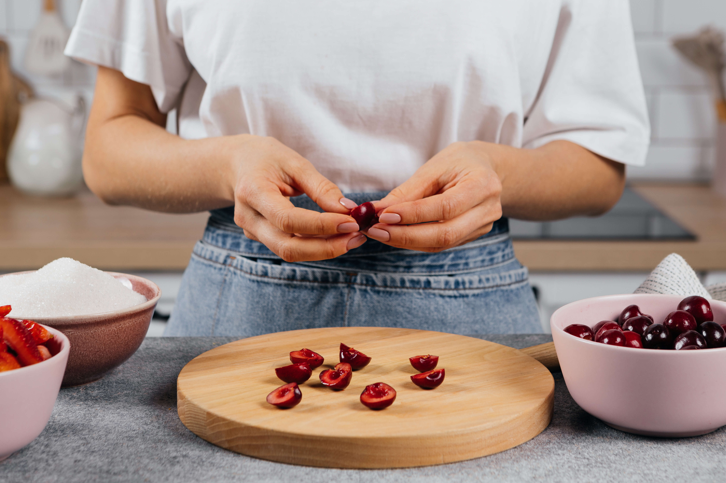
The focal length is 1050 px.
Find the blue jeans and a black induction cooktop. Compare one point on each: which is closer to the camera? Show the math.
Blue jeans: pixel (353, 286), depth ≈ 103.8 cm
Black induction cooktop: pixel (608, 224), depth ≈ 159.5 cm
Depths: 103.8 < 159.5
Closer: blue jeans
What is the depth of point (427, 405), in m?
0.79
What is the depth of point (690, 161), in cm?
200.0
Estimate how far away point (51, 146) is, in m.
1.84
